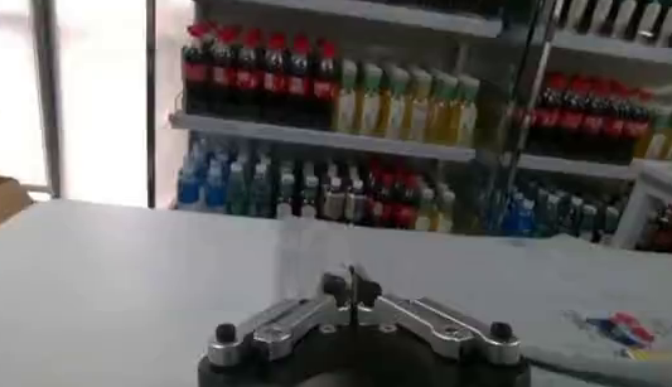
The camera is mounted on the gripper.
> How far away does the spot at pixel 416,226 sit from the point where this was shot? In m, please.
1.317 m
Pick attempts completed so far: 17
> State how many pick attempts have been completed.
17 pick attempts
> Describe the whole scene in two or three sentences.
A gripper with metal linkages and dark fingertips reaches over a pale, flat surface. Behind it, shelves hold rows of bottles, including dark ones with red caps and others with yellow contents. A pale item with a colourful print lies on the right side of the surface.
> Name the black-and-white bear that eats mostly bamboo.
The giant panda
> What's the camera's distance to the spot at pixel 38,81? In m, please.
1.640 m
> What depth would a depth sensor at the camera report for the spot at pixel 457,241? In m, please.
0.480 m
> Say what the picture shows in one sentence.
The picture shows a gripper over a pale tabletop, with shelves of bottled drinks in the background.
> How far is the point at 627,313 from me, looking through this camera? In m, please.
0.392 m
